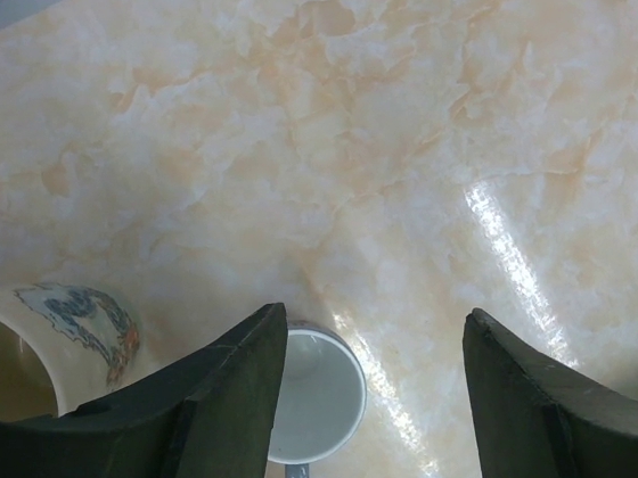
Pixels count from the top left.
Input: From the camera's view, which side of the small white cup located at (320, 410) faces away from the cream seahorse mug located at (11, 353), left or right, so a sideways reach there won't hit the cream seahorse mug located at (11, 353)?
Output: right
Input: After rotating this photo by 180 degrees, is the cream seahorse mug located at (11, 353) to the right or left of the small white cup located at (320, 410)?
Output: right
